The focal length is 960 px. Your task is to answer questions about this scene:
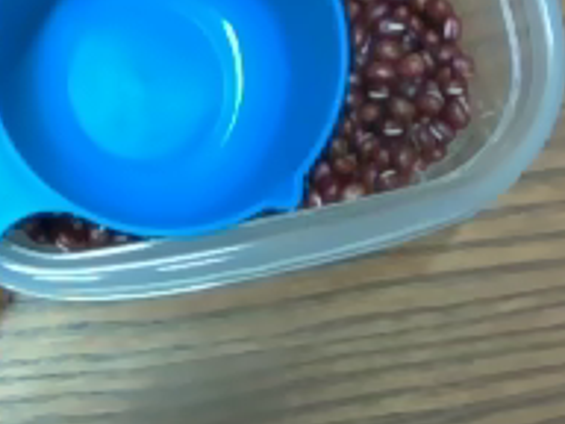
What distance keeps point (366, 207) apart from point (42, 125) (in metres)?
0.08

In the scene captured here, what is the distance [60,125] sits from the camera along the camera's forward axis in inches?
9.68

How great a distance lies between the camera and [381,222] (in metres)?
0.23

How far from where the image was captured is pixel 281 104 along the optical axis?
9.80 inches

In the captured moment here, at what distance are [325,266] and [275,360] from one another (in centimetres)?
3.2

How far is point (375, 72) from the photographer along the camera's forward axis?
0.871ft

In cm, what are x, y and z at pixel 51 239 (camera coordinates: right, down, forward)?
(-5.5, 0.7, 22.1)

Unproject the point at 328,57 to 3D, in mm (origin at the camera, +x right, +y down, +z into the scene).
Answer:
(10, -37, 236)

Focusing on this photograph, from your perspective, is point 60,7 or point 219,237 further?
point 60,7

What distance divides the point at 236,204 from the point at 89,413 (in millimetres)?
94

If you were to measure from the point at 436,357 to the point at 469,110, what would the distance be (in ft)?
0.27

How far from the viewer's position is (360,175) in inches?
10.26

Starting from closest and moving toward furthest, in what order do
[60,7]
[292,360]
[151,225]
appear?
1. [151,225]
2. [60,7]
3. [292,360]

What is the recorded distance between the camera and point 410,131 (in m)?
0.26

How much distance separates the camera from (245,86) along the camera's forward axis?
10.35 inches

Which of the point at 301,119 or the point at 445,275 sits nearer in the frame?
the point at 301,119

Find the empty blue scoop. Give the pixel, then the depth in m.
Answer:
(154, 51), 0.261 m

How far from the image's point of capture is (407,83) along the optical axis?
264 mm
